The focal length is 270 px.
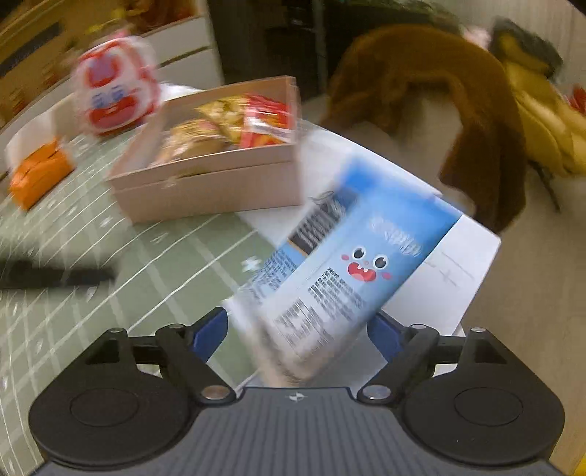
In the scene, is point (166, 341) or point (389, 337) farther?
point (389, 337)

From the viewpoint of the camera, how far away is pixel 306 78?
80.29 inches

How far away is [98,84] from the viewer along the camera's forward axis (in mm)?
361

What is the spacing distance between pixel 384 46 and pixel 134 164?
22.51 inches

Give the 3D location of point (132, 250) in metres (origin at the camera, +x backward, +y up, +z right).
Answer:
(-0.247, -0.004, -0.170)

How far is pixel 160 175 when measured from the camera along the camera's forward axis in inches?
8.71

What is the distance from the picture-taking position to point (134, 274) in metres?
0.228

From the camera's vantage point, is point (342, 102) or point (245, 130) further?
point (342, 102)

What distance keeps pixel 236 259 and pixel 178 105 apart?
0.271m

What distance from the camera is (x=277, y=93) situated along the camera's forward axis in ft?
1.117

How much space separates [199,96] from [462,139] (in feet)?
1.385

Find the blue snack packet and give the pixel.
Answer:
[352,264]

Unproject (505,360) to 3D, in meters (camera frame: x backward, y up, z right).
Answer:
(-0.061, -0.035, 0.065)

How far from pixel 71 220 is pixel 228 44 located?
2.700m

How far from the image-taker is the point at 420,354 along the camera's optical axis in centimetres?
7.0

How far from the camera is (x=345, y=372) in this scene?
0.165 meters

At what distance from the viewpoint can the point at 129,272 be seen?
231mm

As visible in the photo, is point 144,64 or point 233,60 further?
point 233,60
